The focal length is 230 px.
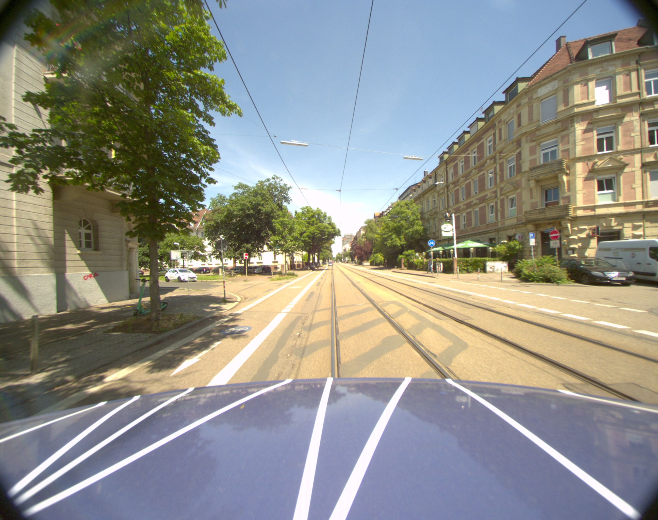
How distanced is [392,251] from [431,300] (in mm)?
33185

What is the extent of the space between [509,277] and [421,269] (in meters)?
11.8

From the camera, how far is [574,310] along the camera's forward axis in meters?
7.10

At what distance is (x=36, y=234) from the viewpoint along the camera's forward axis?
705 centimetres

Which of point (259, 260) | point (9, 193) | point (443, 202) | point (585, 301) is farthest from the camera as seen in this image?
point (259, 260)

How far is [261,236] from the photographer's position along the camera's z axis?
30.9 meters

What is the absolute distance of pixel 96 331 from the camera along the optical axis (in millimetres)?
6132

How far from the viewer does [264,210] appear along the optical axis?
92.2ft

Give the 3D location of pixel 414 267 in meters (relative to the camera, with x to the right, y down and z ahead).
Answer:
(11.46, 0.67, 31.23)

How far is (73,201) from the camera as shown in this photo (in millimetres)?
7819

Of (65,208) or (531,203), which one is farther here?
(531,203)

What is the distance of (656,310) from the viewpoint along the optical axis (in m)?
7.14

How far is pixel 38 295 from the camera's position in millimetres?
7051

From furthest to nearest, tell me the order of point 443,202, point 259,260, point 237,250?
point 259,260 → point 443,202 → point 237,250

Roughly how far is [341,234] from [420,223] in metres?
14.8

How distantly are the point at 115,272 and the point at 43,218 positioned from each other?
10.5 ft

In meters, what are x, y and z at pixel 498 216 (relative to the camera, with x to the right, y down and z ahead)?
(17.11, -4.63, 23.48)

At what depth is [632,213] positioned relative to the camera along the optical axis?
52.7 ft

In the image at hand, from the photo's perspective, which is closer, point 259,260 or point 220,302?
point 220,302

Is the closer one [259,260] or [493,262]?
[493,262]

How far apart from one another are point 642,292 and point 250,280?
26408 mm

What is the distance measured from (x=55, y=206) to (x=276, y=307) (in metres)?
8.10

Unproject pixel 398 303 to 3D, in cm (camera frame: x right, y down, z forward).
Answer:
(261, 158, 885)
